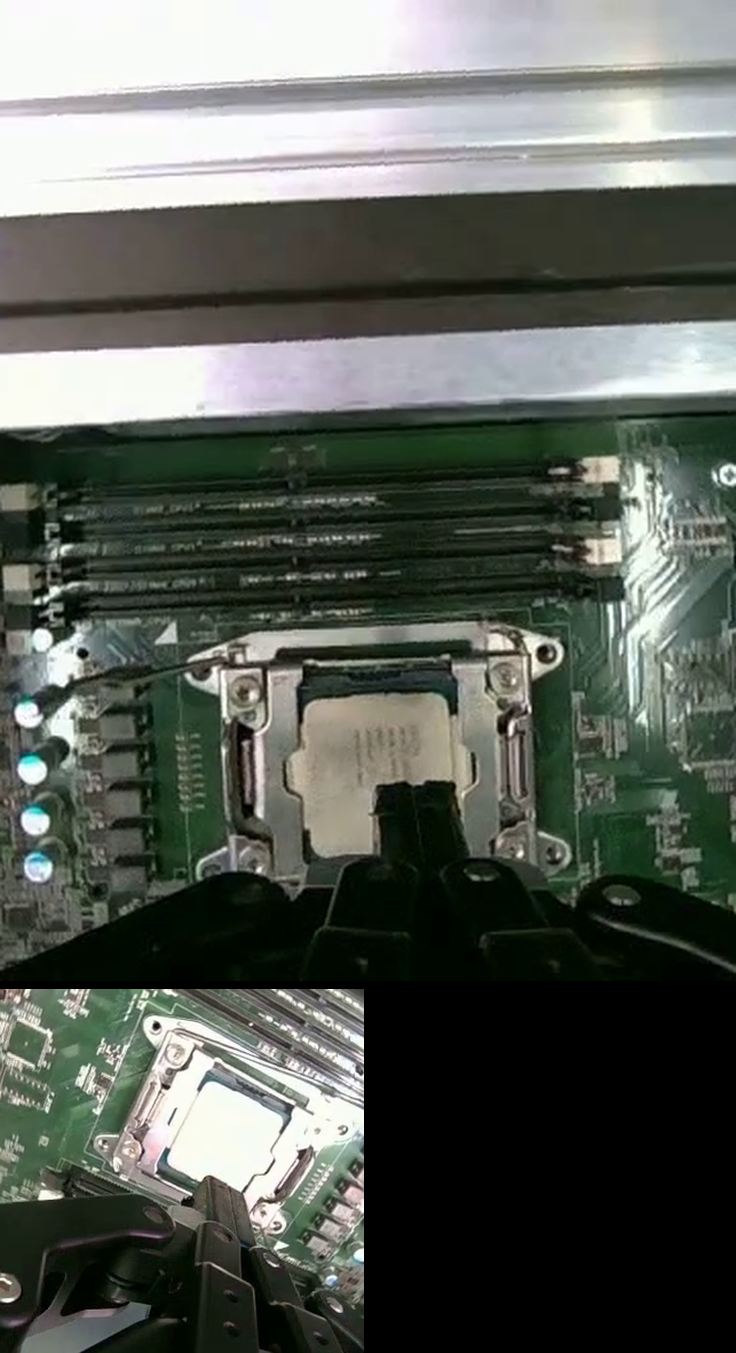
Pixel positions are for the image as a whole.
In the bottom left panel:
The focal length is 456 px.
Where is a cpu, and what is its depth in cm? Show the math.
Location: (226, 1135)
Endpoints: (186, 1119), (269, 1164)
Size in pixels = sqrt((269 - 186)**2 + (1164 - 1119)**2) = 94 px
Real size ~ 4.4 cm
Depth = focal length * real size / size in pixels = 456 * 4.4 / 94 = 21.3 cm
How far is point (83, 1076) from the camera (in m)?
0.197
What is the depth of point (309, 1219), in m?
0.231
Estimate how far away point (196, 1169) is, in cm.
20.9
